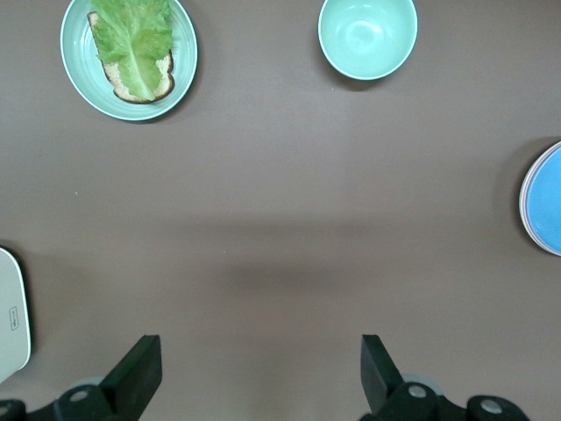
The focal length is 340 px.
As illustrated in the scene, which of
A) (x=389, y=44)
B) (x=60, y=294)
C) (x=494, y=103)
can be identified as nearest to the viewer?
(x=389, y=44)

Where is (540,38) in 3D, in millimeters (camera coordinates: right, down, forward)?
(387, -265, 508)

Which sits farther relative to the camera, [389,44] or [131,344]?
[131,344]

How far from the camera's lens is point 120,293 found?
585mm

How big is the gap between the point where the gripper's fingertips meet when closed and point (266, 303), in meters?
0.43

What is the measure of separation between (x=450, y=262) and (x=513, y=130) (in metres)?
0.23

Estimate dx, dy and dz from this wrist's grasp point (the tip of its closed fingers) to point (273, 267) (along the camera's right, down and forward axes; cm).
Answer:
(-0.7, 2.8, 40.9)

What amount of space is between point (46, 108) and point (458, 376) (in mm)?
833

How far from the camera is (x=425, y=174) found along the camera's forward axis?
545mm

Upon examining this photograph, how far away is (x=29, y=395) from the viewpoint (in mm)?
622

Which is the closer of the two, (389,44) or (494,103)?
(389,44)

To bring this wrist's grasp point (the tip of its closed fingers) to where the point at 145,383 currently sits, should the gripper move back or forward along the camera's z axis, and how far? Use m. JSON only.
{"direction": "back", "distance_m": 0.030}

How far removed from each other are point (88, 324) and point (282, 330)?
34.5cm

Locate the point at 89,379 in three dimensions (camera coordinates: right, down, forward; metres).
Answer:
(-0.353, 0.301, 0.614)

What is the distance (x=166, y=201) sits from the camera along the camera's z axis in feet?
1.83

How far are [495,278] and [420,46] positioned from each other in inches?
15.79

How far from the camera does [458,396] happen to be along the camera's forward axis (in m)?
0.61

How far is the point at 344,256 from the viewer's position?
56.9cm

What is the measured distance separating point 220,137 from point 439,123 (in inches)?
13.63

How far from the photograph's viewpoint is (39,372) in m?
0.61

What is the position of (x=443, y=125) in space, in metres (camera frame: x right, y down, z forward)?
(0.253, -0.139, 0.532)

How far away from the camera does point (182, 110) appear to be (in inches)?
20.93

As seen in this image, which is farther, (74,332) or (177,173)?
(74,332)

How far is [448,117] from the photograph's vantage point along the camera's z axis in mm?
530

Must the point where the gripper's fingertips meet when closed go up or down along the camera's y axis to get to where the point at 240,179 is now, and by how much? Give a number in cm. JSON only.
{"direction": "up", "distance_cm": 11.9}

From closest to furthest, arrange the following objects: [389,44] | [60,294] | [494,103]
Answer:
[389,44]
[494,103]
[60,294]

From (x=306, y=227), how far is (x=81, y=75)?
0.42 metres
